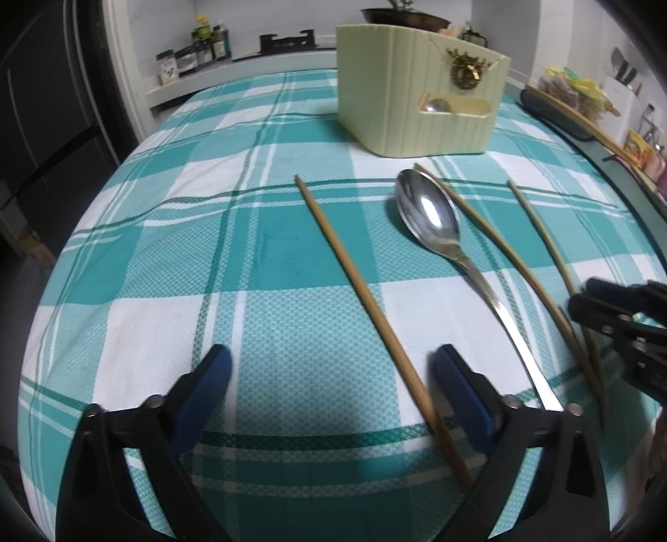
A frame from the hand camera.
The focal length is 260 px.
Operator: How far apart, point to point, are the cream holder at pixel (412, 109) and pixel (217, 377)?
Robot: roughly 22.9 cm
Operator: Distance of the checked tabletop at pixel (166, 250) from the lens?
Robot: roughly 15.6 cm
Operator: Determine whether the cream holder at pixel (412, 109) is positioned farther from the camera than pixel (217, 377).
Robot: yes
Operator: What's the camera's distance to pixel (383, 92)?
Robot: roughly 16.6 cm
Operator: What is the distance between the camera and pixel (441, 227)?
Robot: roughly 14.4 cm
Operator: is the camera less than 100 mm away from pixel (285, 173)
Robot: no
